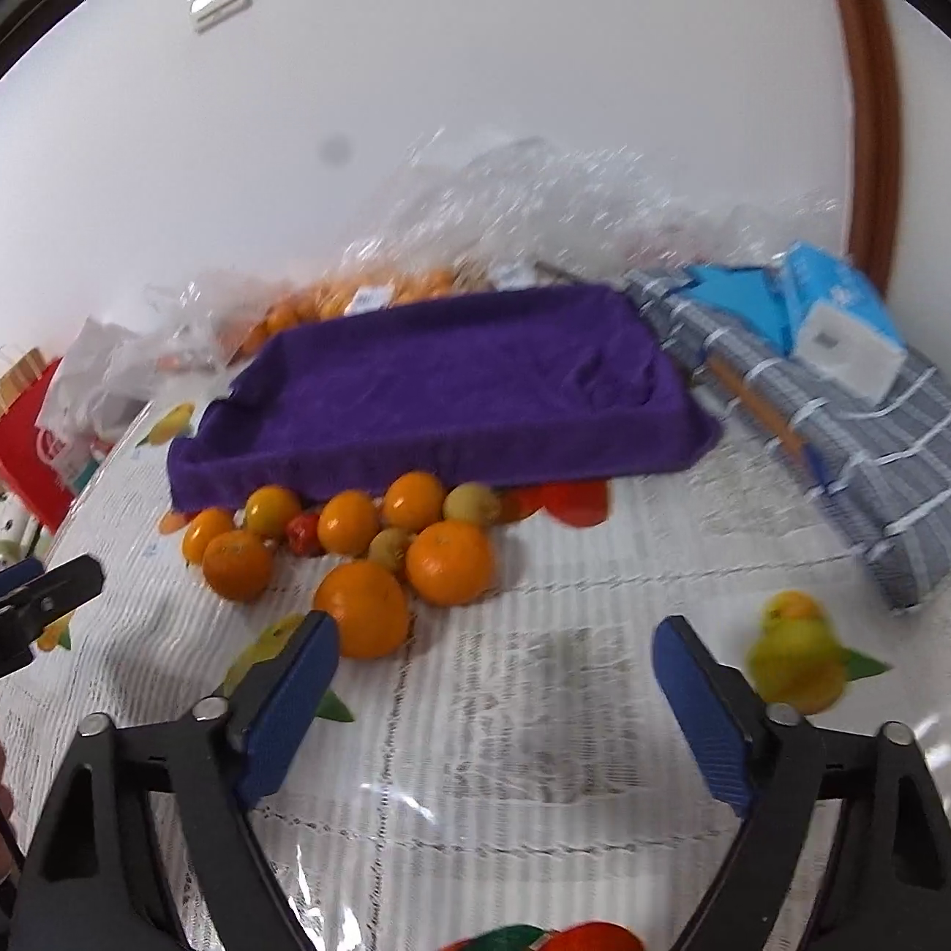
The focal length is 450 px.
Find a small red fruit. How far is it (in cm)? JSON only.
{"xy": [305, 526], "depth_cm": 23.4}
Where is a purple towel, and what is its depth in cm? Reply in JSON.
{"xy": [545, 384], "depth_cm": 30.9}
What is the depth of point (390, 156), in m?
0.413
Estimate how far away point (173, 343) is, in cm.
36.0
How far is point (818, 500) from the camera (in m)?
0.208
